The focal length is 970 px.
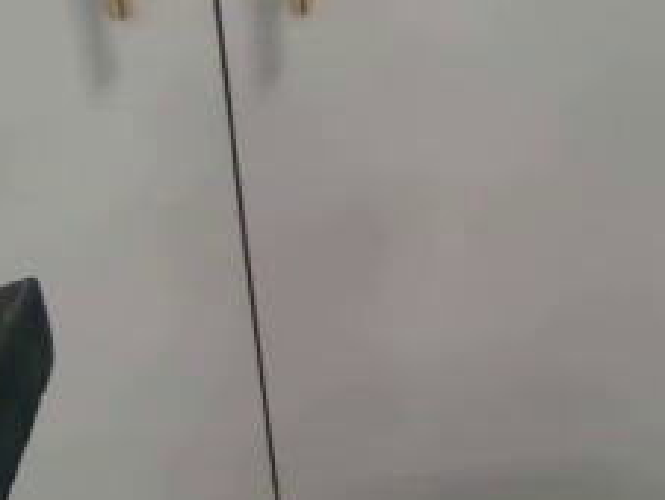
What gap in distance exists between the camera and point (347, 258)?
544 millimetres

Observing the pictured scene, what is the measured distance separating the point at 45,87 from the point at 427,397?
29.6cm

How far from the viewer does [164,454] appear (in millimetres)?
635

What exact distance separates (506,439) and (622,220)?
0.182m

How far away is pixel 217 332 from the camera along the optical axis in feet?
1.881

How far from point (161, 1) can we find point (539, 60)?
0.594 feet

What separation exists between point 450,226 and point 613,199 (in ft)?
0.291

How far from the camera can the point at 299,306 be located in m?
0.564

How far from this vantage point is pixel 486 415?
0.623 metres

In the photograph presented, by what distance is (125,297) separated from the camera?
0.555 m

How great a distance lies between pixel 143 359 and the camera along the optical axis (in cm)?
58.3

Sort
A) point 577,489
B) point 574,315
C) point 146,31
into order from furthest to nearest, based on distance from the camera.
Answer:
1. point 577,489
2. point 574,315
3. point 146,31

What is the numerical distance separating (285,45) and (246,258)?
12.9cm

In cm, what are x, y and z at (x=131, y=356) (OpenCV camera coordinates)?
(-12.3, 6.6, 58.3)

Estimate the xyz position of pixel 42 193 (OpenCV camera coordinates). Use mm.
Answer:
(-153, -28, 514)

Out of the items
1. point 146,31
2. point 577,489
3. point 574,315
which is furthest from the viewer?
point 577,489

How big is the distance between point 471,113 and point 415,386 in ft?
0.626

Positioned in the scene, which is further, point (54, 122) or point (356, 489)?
point (356, 489)

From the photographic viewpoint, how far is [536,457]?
649mm

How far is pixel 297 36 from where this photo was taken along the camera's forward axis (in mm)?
466

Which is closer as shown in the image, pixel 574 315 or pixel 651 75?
pixel 651 75

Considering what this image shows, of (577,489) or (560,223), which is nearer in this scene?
(560,223)

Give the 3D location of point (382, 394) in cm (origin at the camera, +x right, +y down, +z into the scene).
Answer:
(3.1, 9.4, 60.9)
